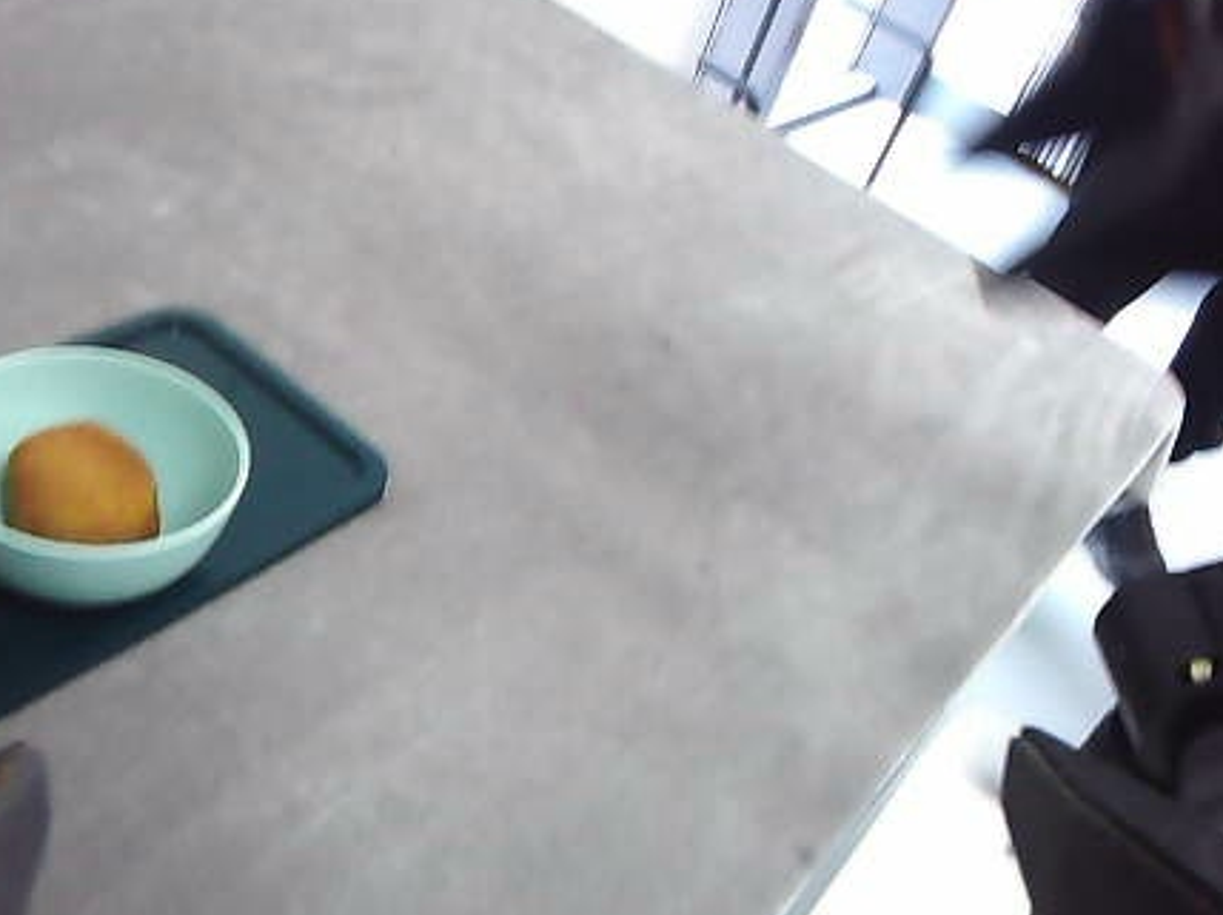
> Is the brown-orange fruit located at [78, 486] small enough across to fit a 11 cm opening?
(a) No
(b) Yes
(b)
> Tell me how far into the scene the brown-orange fruit located at [78, 486] sits, measured from the camera.
(a) 50.4 cm
(b) 76.0 cm
(a)
> How far do you reckon the brown-orange fruit located at [78, 486] is from the dark rectangular plate located at [297, 463]?
(a) 13.2 cm
(b) 20.9 cm
(c) 52.4 cm
(d) 33.1 cm
(a)
